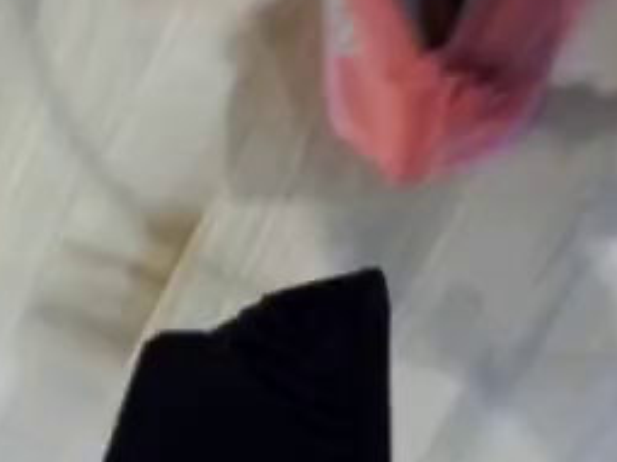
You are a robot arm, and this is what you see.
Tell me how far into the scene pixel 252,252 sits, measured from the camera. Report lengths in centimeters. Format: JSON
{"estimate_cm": 37.8}

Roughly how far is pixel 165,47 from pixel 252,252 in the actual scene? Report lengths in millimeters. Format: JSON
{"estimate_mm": 91}

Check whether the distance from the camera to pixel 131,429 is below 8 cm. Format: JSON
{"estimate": false}

